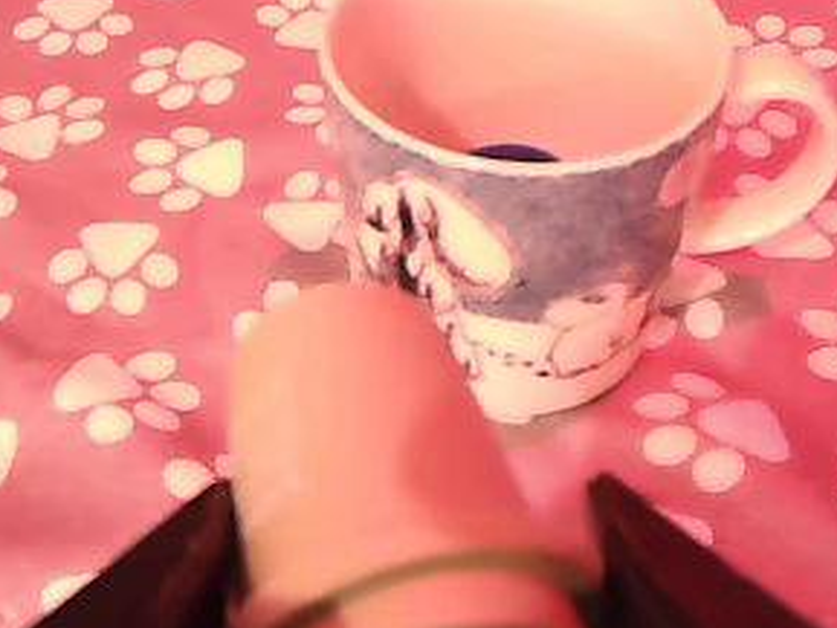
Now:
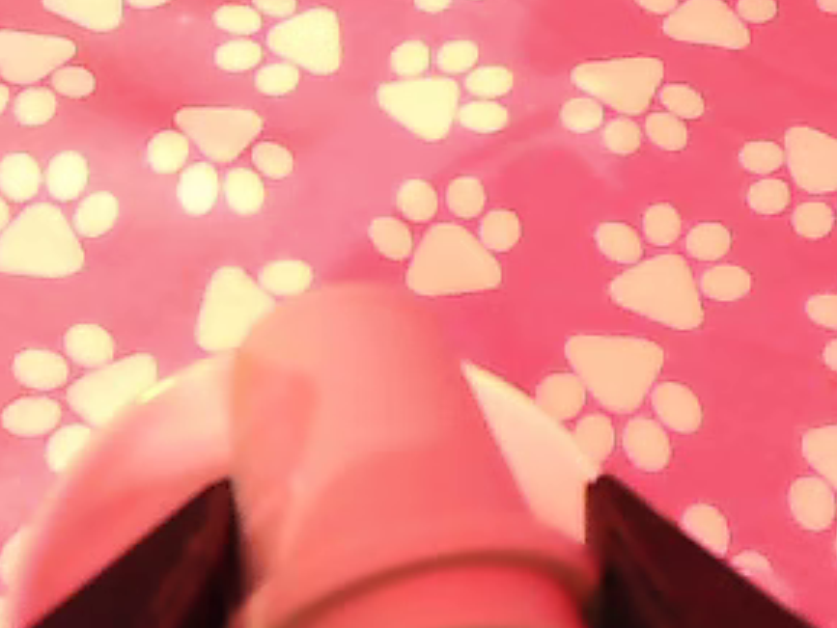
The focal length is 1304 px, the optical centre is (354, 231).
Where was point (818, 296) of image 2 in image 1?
out of view
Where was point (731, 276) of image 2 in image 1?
[824, 54]
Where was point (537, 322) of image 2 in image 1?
hidden
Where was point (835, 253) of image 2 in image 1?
out of view
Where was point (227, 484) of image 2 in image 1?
on the gripper
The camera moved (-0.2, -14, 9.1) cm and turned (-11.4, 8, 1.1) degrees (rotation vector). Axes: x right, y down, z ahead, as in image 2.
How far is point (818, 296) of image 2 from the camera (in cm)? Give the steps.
Match in image 1: out of view, so can't triangulate
Estimated depth ≈ 28.7 cm
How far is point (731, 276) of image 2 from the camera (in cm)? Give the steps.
Match in image 1: (824, 54)
Lens distortion: small
With the camera's turn undone = (824, 54) rotated by (11.4, -8, -1.1) degrees = (638, -216)
Shift in y = -216 - 276 = -492 px
Pixels from centre = -216 - 231 = -447 px
Depth = (focal length * move down - pixels from centre * move ahead) / shift = (1304 * (-14) - (-447) * 9.1) / (-492) = (-18256 - (-4067.7)) / (-492) = -14188.3 / (-492) = 28.8 cm
